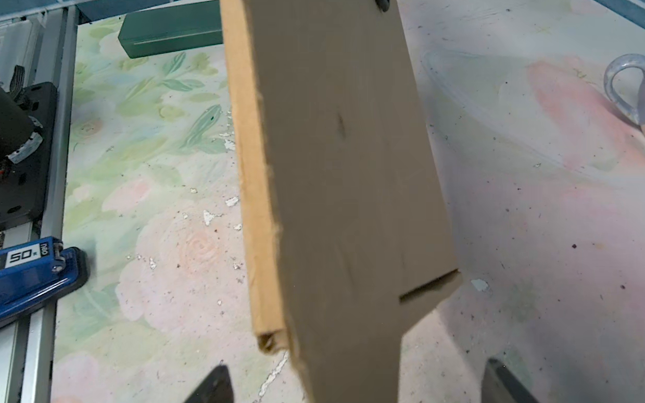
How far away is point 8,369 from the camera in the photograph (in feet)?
0.909

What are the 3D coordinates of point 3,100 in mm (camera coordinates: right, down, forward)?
(-300, -91, 356)

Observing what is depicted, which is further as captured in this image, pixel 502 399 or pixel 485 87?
pixel 485 87

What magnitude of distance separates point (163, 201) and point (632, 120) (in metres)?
0.462

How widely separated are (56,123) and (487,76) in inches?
19.84

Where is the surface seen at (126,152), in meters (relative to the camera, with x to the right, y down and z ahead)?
(-0.204, -0.049, 0.387)

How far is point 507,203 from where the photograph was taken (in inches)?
11.95

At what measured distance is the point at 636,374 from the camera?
224 millimetres

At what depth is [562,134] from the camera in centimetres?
34.0

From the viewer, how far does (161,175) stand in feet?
1.192

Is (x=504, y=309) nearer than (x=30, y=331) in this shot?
Yes

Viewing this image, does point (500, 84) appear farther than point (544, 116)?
Yes

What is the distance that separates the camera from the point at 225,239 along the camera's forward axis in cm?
31.4

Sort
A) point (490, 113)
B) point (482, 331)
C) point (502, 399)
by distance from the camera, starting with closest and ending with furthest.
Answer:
point (502, 399)
point (482, 331)
point (490, 113)

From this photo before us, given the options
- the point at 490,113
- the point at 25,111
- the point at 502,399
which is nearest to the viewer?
the point at 502,399

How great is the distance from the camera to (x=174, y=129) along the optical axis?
399 millimetres

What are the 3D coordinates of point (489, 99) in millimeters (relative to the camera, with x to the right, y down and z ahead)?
(190, -108, 378)

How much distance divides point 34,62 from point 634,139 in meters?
0.727

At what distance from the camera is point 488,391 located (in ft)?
0.282

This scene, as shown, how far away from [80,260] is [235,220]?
0.127 m

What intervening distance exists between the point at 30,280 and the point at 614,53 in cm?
63.5

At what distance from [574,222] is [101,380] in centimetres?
38.2

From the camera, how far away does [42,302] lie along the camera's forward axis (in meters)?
0.295
